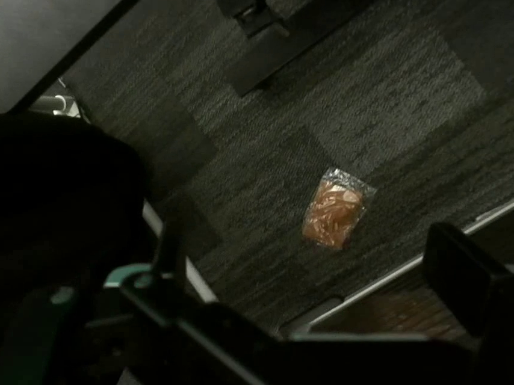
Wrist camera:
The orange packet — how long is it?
19.0 centimeters.

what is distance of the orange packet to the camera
108.5 centimeters.

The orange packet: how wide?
12.5 centimeters.

